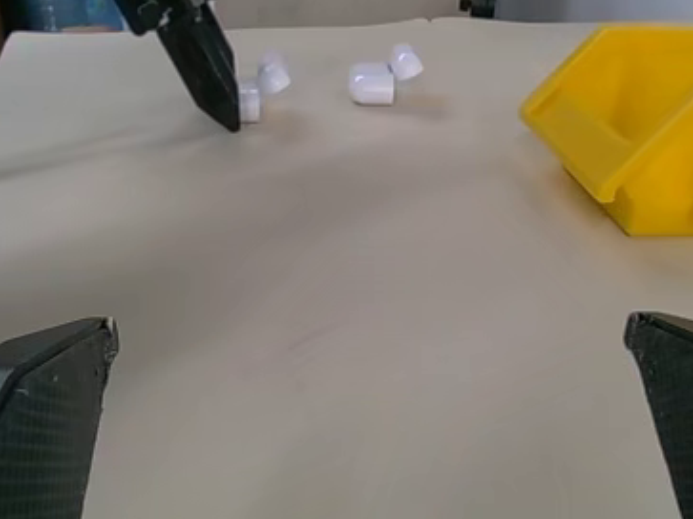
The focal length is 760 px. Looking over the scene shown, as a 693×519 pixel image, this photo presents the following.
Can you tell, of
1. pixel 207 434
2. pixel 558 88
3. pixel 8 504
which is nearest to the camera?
pixel 8 504

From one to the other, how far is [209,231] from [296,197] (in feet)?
0.193

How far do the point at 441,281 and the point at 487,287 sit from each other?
0.020 metres

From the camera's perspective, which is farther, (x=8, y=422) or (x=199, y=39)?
(x=199, y=39)

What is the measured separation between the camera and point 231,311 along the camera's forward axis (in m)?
0.296

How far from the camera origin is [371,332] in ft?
0.941

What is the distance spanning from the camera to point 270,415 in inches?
9.54

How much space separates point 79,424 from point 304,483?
13.8 cm

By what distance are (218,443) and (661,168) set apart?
0.243 metres

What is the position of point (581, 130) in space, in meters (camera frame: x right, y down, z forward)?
(0.122, -0.067, 0.394)

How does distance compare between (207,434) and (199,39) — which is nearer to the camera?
(207,434)

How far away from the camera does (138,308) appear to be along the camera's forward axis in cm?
29.7

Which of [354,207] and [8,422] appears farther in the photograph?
[354,207]

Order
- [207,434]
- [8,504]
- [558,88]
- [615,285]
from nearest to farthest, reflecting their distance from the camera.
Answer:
1. [8,504]
2. [207,434]
3. [615,285]
4. [558,88]

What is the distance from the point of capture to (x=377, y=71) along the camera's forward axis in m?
0.546

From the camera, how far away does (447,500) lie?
0.694 ft

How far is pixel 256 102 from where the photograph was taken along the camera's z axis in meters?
0.490

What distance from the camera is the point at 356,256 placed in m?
0.340

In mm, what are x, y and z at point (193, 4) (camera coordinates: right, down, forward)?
(-88, -146, 436)

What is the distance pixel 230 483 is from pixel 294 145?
286mm

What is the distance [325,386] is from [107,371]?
0.534ft

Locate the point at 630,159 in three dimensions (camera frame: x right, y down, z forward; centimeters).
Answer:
(12.9, -4.5, 34.5)

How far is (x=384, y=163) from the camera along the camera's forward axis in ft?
1.464
